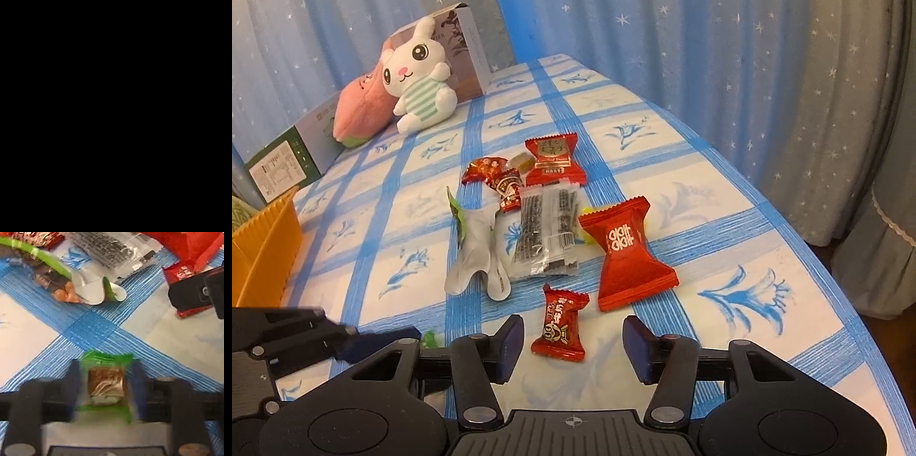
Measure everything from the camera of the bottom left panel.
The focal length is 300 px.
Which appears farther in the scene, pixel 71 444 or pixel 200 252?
pixel 200 252

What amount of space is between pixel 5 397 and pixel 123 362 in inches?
2.61

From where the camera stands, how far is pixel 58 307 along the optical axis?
0.214 m

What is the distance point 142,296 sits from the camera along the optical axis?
8.49 inches

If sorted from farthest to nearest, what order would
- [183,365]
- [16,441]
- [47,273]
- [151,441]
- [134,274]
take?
[134,274]
[47,273]
[183,365]
[151,441]
[16,441]

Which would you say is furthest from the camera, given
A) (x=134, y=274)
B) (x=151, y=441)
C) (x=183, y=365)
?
(x=134, y=274)

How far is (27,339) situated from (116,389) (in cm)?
9.0

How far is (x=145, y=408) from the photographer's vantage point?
102 mm

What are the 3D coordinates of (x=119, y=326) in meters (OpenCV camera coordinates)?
(0.005, -0.012, 0.201)

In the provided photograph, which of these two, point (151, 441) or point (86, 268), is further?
point (86, 268)

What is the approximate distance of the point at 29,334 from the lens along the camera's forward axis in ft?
0.661

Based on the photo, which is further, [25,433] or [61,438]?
[61,438]

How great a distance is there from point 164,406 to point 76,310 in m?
0.129

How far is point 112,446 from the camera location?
0.155 metres

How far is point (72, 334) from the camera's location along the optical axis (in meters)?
0.199

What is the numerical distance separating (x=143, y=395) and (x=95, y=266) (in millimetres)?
156

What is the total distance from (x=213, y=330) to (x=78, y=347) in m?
0.090

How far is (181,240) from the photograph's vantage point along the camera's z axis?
224mm

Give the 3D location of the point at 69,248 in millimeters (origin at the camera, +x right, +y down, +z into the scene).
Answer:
(-39, -85, 256)

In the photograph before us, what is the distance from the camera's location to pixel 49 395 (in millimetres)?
99

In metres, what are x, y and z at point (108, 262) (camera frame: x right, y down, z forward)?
(-0.002, -0.060, 0.217)

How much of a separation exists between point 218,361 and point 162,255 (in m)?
0.109

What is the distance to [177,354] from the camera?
185mm
